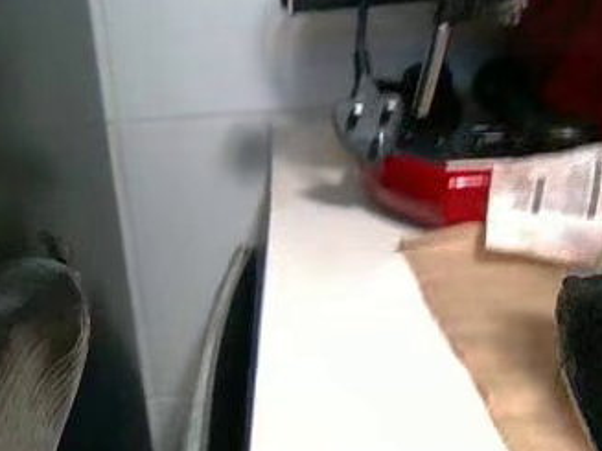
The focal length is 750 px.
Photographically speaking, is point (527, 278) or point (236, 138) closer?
point (527, 278)

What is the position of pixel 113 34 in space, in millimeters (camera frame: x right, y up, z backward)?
(-155, 159, -614)

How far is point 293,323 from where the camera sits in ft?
1.159

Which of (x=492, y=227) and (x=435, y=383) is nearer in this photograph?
(x=435, y=383)

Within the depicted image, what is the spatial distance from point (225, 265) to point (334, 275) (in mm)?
296

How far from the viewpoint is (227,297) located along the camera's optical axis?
0.575 metres

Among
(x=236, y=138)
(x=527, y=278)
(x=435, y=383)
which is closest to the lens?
(x=435, y=383)

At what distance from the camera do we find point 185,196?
26.21 inches

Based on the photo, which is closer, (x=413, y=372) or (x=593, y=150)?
(x=413, y=372)

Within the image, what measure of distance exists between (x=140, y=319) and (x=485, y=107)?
14.36 inches

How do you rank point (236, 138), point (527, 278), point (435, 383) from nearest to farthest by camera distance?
point (435, 383) → point (527, 278) → point (236, 138)

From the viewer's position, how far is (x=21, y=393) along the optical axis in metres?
0.076

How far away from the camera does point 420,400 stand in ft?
0.929

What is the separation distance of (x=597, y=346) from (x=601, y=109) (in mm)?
389

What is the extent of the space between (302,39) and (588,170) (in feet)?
0.930

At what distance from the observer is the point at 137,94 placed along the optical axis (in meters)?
0.633

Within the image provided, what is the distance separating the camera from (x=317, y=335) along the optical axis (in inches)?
13.34

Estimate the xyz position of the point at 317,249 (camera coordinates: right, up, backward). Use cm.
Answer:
(1.0, -1.4, -44.4)

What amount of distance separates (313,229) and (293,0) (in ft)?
0.492

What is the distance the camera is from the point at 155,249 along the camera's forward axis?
682mm

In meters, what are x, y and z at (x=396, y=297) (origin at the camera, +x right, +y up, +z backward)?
(0.047, -0.035, -0.371)

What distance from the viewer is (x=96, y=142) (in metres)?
0.548

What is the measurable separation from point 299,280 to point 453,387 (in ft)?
0.426
